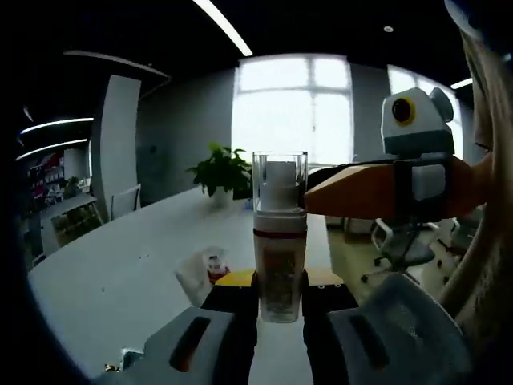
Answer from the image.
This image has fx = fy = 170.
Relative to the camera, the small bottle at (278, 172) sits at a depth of 0.079m.
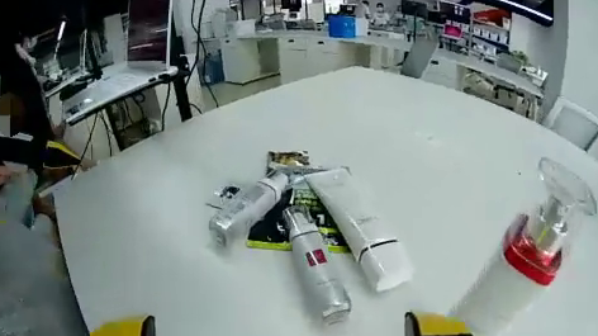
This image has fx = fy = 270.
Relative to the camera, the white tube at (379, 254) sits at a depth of 0.220m.
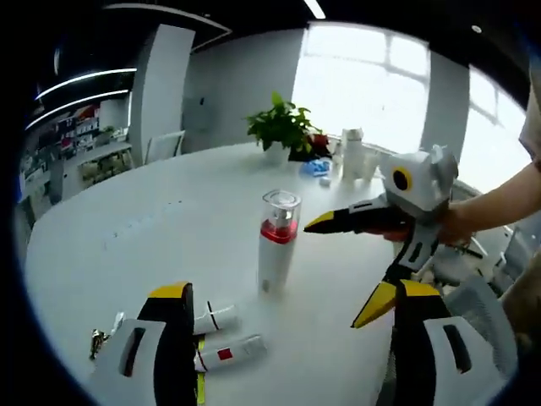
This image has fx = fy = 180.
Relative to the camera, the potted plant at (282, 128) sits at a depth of 0.844m.
